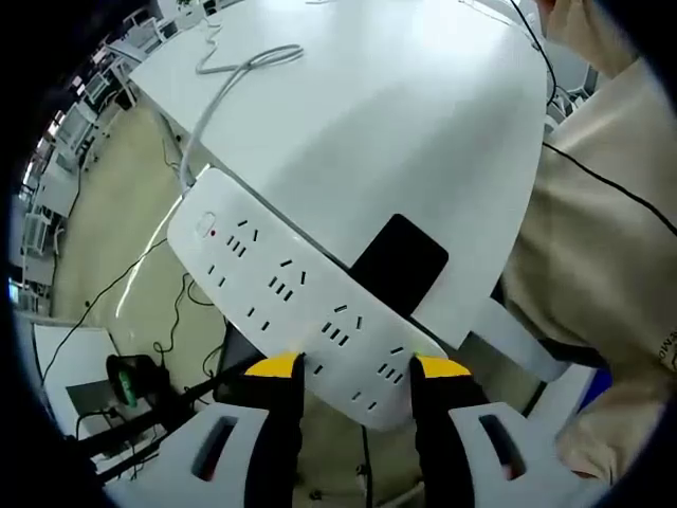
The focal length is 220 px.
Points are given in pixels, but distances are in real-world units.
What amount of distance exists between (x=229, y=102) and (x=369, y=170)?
0.18 metres

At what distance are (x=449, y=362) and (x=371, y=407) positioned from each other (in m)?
0.06

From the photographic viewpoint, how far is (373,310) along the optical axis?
0.13 meters

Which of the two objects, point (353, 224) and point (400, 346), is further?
point (353, 224)

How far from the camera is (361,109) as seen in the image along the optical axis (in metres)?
0.17

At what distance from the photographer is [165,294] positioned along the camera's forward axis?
32.73 inches

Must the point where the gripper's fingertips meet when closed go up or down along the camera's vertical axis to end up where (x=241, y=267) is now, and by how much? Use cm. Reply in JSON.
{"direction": "up", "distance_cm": 4.2}

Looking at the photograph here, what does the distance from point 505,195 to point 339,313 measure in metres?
0.18

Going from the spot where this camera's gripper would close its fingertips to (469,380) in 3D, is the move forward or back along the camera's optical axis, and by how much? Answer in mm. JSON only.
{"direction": "back", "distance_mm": 52}

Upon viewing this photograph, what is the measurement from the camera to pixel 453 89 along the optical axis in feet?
0.63

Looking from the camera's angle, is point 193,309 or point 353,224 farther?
point 193,309

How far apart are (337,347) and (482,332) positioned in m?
0.21

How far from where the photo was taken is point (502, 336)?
0.23m

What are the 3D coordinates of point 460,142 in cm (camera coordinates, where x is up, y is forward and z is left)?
(10.5, 17.3, -10.0)

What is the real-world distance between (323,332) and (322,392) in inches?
1.58

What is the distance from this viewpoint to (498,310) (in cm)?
23.7

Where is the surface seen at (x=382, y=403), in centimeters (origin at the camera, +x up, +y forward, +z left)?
(-9.4, 11.7, -1.8)

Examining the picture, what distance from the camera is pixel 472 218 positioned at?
6.18 inches

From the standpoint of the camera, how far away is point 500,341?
231 mm

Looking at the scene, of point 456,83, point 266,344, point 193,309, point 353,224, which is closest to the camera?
point 266,344

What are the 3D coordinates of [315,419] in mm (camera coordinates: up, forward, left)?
(-732, 775, 170)

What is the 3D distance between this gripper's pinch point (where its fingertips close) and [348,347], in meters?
0.005

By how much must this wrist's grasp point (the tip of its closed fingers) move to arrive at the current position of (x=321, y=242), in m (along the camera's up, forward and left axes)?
(0.058, 0.022, 0.019)

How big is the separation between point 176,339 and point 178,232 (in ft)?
3.63

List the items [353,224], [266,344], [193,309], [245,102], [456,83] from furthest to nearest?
[193,309] > [456,83] > [245,102] > [353,224] > [266,344]

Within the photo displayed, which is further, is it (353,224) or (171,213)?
(171,213)

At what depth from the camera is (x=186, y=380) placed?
0.76 meters
